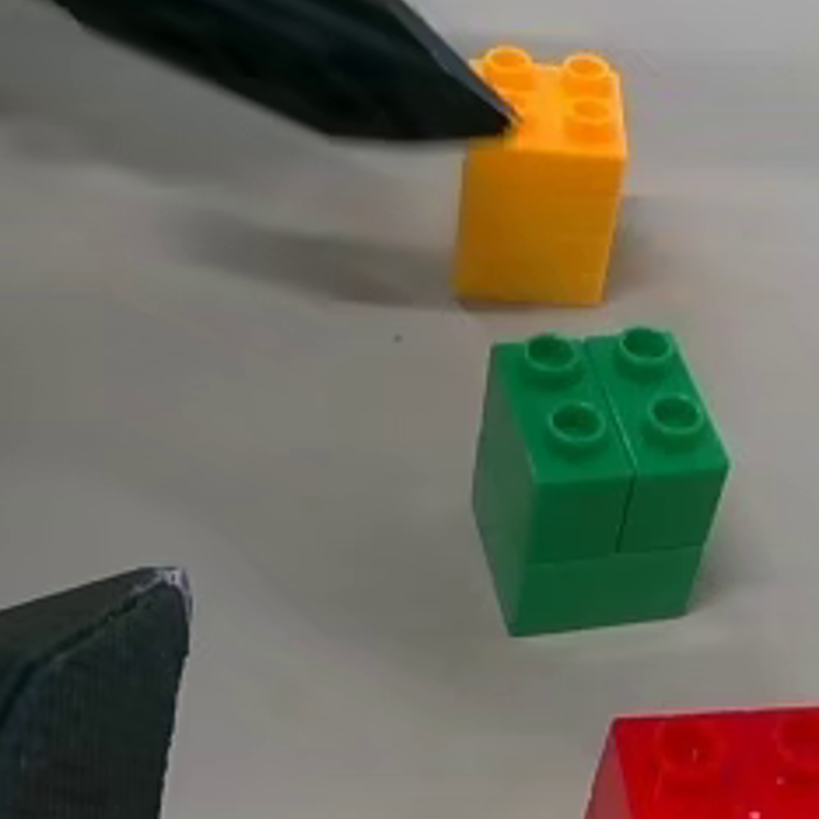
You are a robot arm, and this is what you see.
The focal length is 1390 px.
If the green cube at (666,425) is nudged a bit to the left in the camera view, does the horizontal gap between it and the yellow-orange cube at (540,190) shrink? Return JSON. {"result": "yes"}
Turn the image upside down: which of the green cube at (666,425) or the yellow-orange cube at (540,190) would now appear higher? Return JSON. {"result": "the green cube"}
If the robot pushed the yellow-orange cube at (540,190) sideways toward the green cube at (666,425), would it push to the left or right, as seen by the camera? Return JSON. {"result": "right"}
